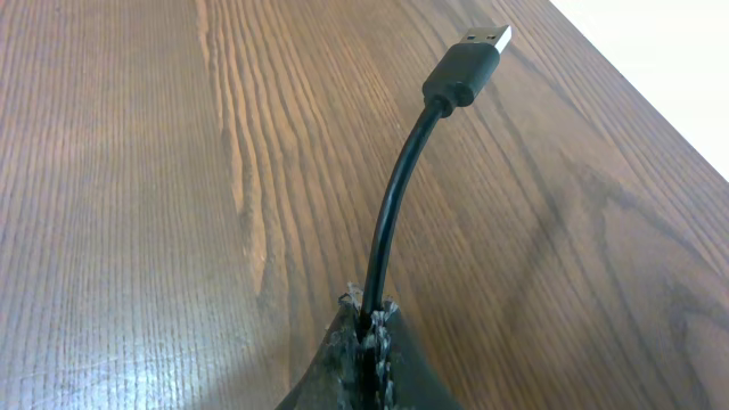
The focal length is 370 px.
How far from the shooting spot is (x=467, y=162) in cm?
28.2

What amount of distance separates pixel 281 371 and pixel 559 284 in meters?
0.180

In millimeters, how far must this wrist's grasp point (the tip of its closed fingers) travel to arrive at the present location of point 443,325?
143

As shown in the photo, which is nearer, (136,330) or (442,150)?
(136,330)

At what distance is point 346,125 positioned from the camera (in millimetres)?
296

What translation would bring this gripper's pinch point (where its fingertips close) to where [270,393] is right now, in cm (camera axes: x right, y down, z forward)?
(-5.0, 7.1, 10.9)

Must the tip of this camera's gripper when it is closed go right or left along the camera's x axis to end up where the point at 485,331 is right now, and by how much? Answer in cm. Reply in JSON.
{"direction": "right", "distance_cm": 7.5}

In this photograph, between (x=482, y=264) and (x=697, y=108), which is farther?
(x=697, y=108)

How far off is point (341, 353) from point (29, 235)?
280 mm

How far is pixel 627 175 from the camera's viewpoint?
27.7 cm

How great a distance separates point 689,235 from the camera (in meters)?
0.254

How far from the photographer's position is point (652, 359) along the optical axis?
0.706ft

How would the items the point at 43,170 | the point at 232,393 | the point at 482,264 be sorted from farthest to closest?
1. the point at 43,170
2. the point at 482,264
3. the point at 232,393

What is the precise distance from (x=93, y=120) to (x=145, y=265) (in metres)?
0.144

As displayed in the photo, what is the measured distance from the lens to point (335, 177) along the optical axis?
0.895ft

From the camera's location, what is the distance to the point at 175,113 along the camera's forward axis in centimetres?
30.0

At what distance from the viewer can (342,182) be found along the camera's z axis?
271 mm

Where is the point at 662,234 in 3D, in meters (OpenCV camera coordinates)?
(0.210, 0.021, 0.255)

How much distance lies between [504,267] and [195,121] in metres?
0.257

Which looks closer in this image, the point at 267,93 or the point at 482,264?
the point at 482,264

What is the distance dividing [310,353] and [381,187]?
122 mm

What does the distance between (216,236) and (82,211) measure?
99mm

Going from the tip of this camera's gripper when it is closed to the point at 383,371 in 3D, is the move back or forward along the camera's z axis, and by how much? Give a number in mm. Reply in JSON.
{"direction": "back", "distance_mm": 28}

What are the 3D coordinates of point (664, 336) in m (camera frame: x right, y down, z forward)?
(0.184, 0.081, 0.222)

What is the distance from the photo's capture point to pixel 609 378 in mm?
210

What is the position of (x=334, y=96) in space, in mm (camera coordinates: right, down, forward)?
(-23, -91, 312)

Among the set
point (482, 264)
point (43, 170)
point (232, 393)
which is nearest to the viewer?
point (232, 393)
